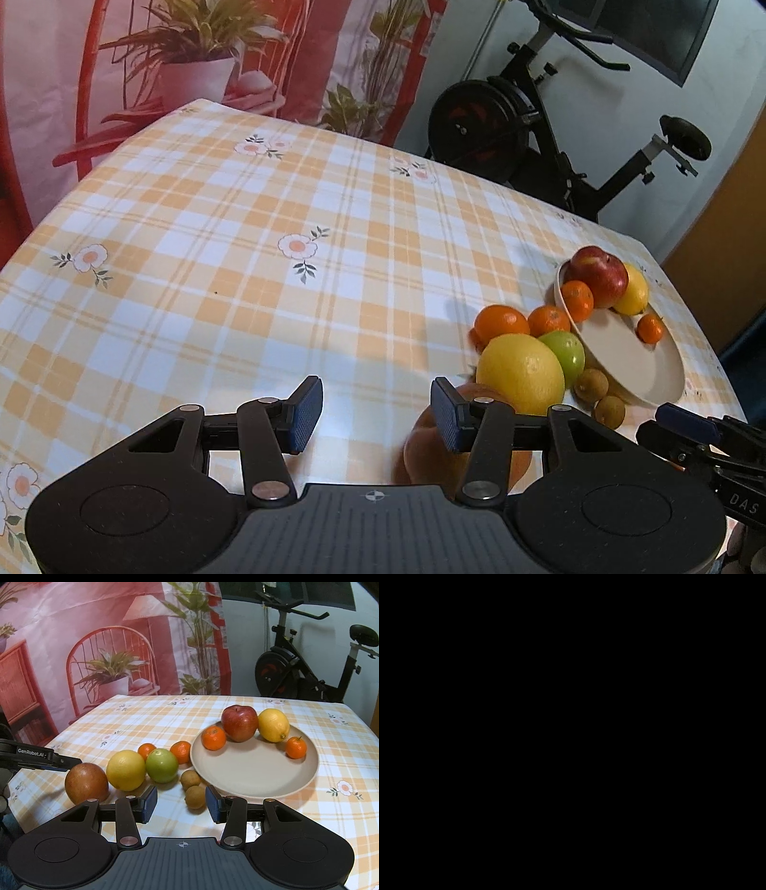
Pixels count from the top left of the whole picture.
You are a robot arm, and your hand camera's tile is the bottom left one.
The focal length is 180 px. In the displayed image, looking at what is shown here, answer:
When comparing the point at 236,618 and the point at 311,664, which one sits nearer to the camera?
the point at 311,664

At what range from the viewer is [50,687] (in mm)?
540

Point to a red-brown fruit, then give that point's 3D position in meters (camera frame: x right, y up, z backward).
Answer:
(86, 786), at (-0.122, -0.048, -0.200)

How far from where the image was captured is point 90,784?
0.203 metres

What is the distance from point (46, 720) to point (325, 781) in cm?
88.9

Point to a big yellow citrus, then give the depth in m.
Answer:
(126, 769), 0.220 m

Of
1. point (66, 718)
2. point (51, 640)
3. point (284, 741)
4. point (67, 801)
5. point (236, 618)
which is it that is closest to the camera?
point (67, 801)

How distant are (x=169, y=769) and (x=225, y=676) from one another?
0.953 m

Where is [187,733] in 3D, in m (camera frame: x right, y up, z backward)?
(0.012, 0.029, -0.350)

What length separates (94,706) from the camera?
0.697 meters

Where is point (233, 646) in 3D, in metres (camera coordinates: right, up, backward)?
(0.432, 0.846, -1.257)

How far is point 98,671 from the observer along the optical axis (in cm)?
63.6

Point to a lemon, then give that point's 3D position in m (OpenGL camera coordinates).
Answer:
[273, 726], at (0.142, 0.035, -0.247)

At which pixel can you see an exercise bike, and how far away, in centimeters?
(307, 676), 74.7 centimeters

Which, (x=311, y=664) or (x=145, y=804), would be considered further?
(x=311, y=664)

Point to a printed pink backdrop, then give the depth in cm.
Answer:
[94, 641], 56.2 cm

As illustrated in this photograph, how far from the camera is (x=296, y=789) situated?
164mm

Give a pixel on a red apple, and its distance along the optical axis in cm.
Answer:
[239,723], 25.4 cm

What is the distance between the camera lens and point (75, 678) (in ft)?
1.940

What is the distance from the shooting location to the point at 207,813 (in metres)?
0.197

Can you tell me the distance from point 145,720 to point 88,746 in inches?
6.16

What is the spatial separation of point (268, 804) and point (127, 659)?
0.783m

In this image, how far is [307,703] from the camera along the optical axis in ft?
1.296
